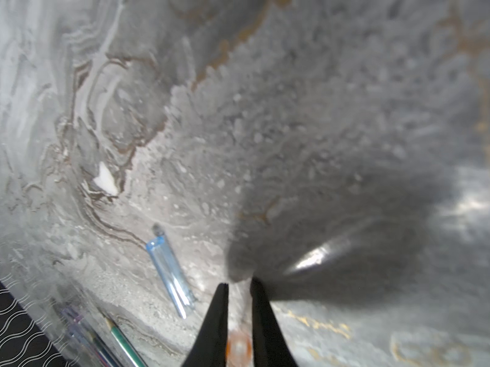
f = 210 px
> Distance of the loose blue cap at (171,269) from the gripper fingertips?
Estimated at 5 centimeters.
